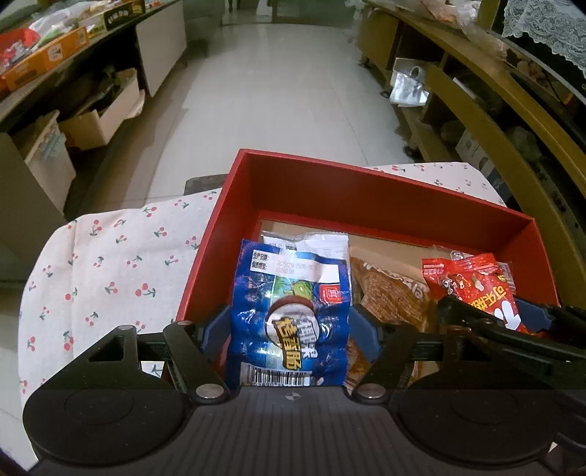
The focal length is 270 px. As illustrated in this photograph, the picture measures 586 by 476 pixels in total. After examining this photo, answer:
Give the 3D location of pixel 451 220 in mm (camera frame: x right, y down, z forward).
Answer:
(142, -23, 217)

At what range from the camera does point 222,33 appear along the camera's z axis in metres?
1.50

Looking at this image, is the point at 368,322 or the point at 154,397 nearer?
the point at 154,397

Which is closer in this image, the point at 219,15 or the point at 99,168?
the point at 99,168

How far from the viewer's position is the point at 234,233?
192 millimetres

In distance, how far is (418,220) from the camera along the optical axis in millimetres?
225

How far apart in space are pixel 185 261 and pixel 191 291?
93mm

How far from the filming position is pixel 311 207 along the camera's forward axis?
23.4 cm

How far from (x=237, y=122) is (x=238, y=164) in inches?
28.61

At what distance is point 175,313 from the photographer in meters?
0.20

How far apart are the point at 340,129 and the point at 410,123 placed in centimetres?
23.5

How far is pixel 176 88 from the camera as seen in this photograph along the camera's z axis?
946 mm

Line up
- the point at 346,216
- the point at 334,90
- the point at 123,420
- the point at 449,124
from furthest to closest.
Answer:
the point at 334,90, the point at 449,124, the point at 346,216, the point at 123,420

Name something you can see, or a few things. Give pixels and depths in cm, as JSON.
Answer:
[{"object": "cherry-print cloth", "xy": [109, 264], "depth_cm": 20.4}, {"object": "blue snack packet", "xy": [293, 311], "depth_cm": 14.1}, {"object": "red box", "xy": [366, 190], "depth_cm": 21.0}, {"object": "white packet", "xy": [311, 241], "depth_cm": 20.8}, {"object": "brown packet", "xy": [388, 293], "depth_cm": 18.0}]

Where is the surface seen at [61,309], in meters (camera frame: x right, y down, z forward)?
(-0.205, 0.056, 0.173)

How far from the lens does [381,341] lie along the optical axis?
97 millimetres

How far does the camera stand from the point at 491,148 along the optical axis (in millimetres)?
379

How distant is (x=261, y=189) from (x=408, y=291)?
14.2cm
